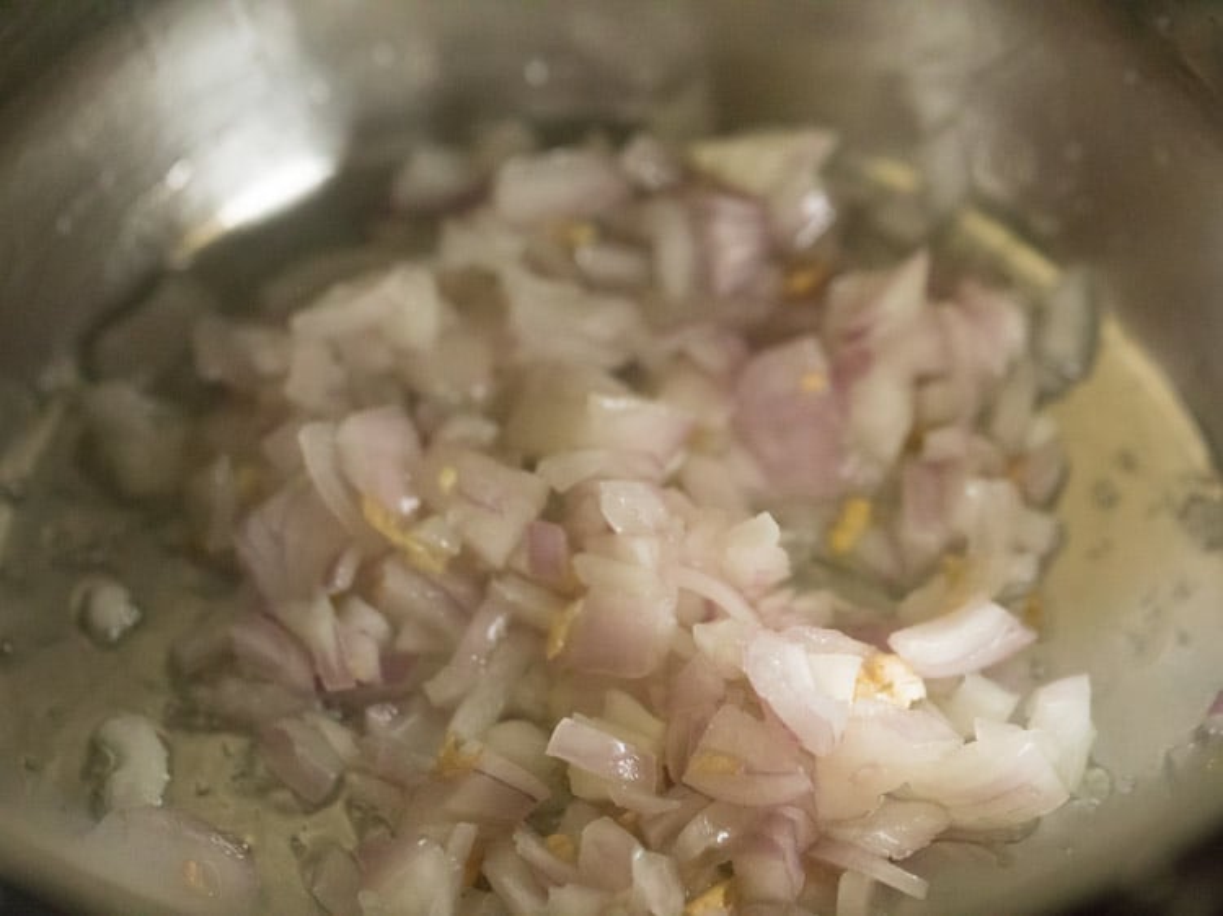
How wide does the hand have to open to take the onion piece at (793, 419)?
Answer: 0.010 m
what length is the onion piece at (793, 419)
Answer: 0.015 m
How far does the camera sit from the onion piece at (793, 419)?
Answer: 0.197 m
